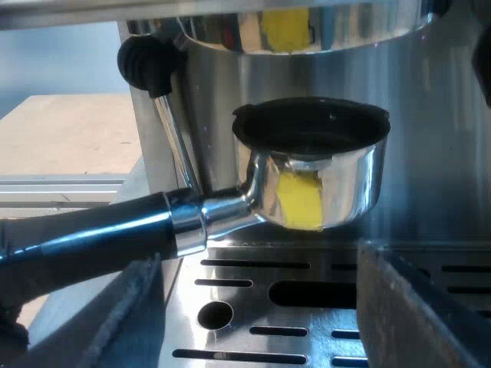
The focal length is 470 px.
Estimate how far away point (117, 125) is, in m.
0.58
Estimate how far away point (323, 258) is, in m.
0.28
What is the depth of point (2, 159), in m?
0.54
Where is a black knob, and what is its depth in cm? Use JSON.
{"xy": [146, 61], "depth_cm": 22.9}
